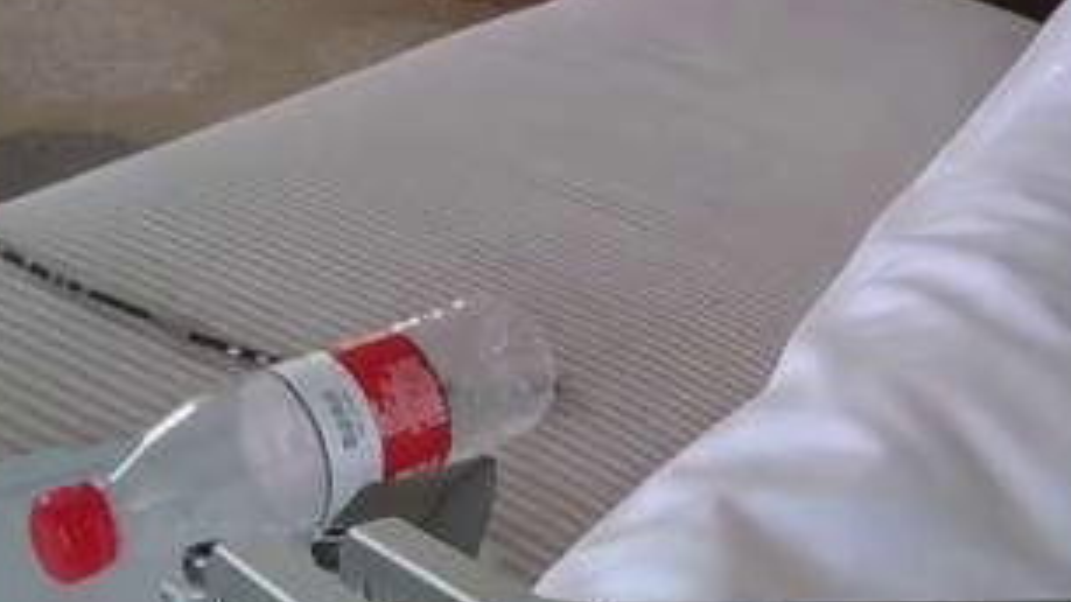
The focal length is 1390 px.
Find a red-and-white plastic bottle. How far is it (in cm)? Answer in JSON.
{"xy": [278, 449], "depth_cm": 51.8}
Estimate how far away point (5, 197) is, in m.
1.580
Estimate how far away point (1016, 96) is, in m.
0.857
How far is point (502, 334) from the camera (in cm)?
61.1
